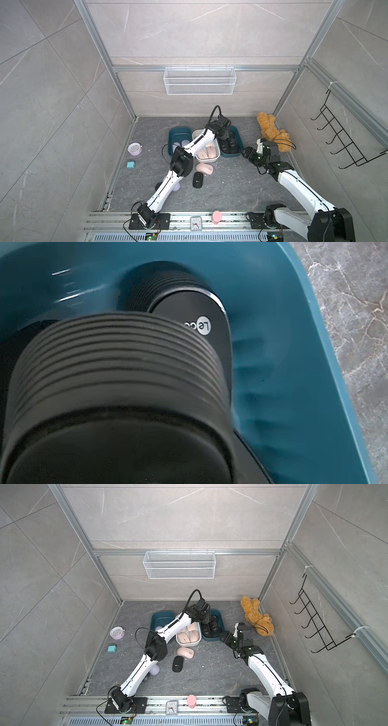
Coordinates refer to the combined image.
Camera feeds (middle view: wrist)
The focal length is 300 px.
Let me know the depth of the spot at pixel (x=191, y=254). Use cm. 15.3
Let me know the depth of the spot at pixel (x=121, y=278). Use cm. 15.0
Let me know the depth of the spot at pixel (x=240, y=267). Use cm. 16.1
